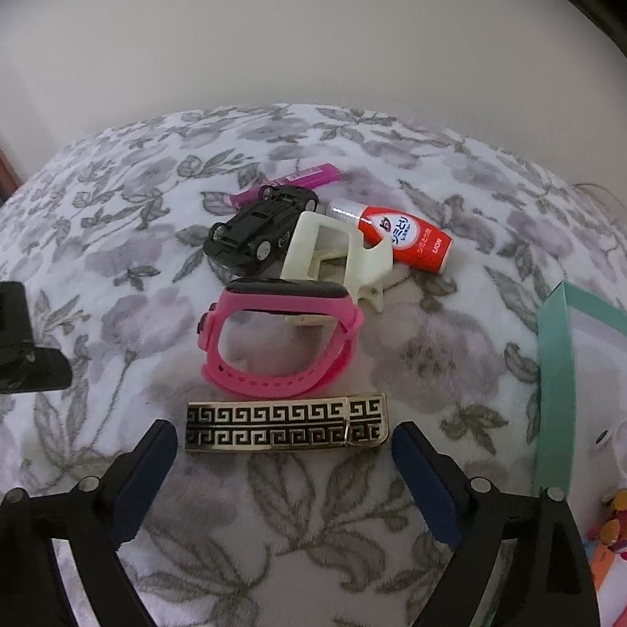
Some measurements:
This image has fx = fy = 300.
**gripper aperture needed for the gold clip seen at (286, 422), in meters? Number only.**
0.020

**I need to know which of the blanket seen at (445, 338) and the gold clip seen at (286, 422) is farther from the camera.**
blanket

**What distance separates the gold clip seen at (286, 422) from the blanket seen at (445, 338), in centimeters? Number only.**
8.7

